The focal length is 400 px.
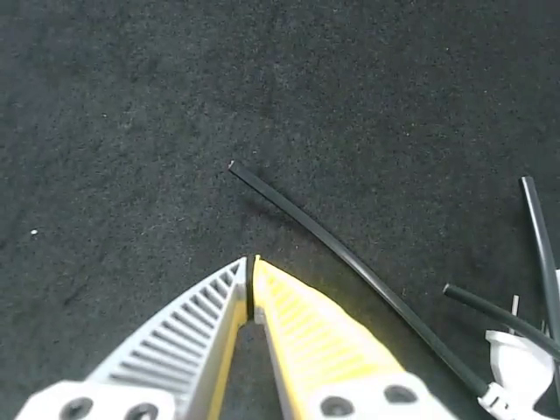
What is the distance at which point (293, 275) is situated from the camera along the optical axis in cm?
16.5

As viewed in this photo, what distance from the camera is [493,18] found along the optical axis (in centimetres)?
21.6

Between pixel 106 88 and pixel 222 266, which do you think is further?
pixel 106 88

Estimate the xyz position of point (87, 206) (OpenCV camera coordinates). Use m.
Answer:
(-0.081, 0.001, 0.178)

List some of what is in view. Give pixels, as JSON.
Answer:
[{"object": "thin black cable", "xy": [350, 258]}]

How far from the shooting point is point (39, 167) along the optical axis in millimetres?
185

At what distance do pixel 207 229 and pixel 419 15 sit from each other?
0.534 feet

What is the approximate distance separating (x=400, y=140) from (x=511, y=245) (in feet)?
0.21

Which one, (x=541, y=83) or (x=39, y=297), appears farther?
(x=541, y=83)

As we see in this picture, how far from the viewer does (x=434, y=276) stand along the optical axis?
165mm

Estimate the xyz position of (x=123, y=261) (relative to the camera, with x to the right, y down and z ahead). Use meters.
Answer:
(-0.062, 0.024, 0.168)

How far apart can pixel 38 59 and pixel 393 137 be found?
0.607 feet

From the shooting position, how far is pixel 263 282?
120 mm

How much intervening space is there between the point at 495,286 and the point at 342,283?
0.204 ft

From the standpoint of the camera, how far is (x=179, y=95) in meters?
0.20

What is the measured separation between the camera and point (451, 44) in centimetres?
20.9

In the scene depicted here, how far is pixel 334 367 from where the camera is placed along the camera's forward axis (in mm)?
86
